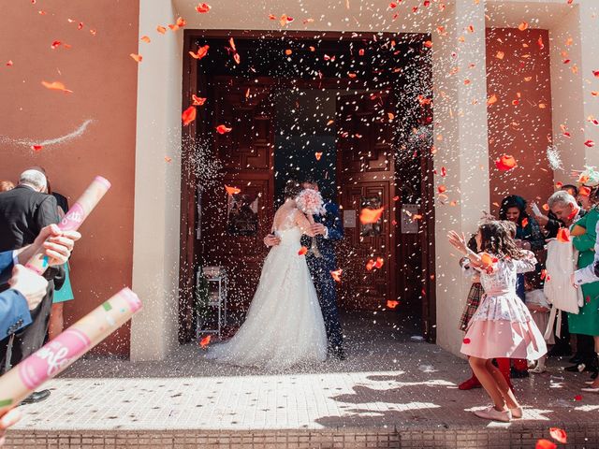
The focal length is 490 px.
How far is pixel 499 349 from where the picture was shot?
371 cm

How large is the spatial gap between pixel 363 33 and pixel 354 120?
3.01 m

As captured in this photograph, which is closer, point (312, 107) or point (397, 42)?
point (397, 42)

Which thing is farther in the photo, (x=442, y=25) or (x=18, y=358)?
(x=442, y=25)

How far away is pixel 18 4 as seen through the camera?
5887mm

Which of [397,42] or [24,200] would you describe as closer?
[24,200]

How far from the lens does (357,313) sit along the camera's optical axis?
9.30 metres

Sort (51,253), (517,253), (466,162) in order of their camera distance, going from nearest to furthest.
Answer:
(51,253) < (517,253) < (466,162)

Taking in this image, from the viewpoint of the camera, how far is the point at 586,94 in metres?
5.92

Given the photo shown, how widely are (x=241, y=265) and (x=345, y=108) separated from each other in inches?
142

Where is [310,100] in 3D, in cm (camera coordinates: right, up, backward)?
(23, 262, -1036)

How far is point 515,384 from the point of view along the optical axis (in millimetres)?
4625

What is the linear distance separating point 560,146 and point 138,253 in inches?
213

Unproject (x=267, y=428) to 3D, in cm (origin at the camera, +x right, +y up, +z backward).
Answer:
(-23, -143, -344)

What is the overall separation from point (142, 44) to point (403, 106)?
185 inches

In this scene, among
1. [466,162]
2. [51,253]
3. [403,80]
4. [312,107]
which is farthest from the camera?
[312,107]

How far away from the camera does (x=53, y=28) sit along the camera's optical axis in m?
5.90

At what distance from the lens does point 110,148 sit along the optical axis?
5.86 meters

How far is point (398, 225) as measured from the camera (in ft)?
31.6

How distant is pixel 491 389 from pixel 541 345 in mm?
545

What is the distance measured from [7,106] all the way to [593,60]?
712 centimetres

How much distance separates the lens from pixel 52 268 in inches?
156

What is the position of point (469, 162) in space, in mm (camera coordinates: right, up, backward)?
(1992, 730, -5742)
